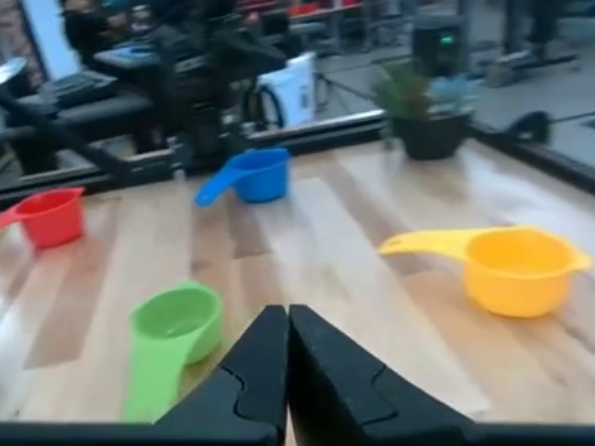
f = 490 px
Query: Depth of the spot at pixel 490,259 from the viewer?
Result: Its depth is about 384 mm.
Query: Give me the range from the camera to the spot at pixel 75,190.
Result: The depth is 589 mm.
Query: How far is the spot at pixel 340,406 away from the spot at pixel 116,193?
Result: Straight line: 701 mm.
